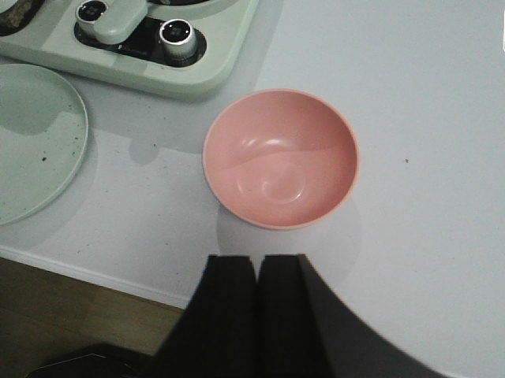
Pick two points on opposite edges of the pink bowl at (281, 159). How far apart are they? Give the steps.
True span ≈ 13.4 cm
Edges: (215, 195), (346, 121)
Apparent span = √((346 − 215)² + (195 − 121)²) = 150 px
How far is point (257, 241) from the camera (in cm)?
37.0
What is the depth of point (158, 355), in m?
0.072
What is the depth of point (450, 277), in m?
0.352
